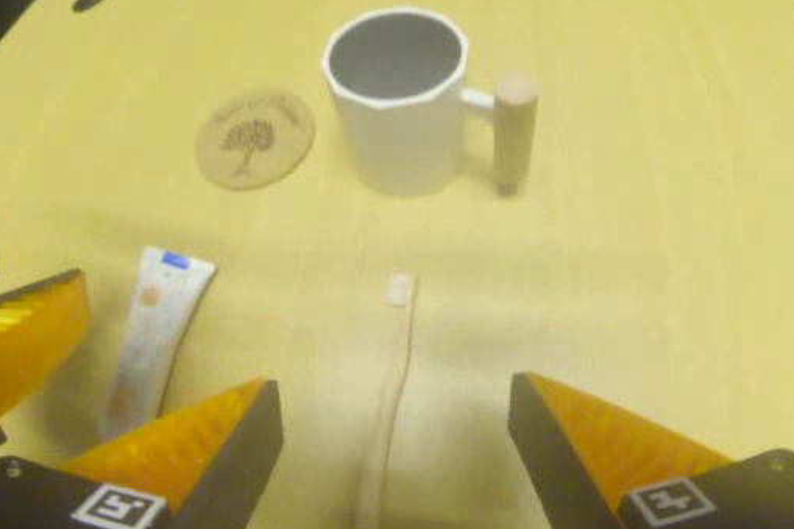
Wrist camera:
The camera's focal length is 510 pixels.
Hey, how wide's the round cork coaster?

3.3 in.

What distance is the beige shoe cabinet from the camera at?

Not in view.

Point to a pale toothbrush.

(392, 390)

